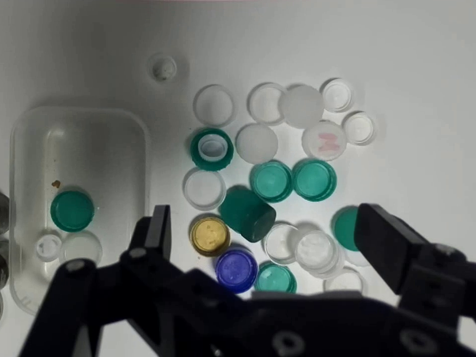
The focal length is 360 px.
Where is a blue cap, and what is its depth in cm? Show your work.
Pixel: (236, 264)
Opposite edges: (219, 258), (254, 281)
Size in the image = √((254 − 219)² + (281 − 258)²) = 42 px
Actual size ≈ 4.1 cm
Depth = focal length × actual size ÷ size in the image = 360 × 4.1 ÷ 42 = 35.1 cm
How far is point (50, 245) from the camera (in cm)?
34.7
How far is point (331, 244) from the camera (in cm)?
34.1
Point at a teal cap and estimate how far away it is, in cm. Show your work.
Pixel: (71, 205)
Opposite edges: (50, 211), (94, 211)
Size in the image = 94 − 50 = 44 px
Actual size ≈ 4.0 cm
Depth = focal length × actual size ÷ size in the image = 360 × 4.0 ÷ 44 = 32.7 cm
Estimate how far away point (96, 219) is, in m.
0.351
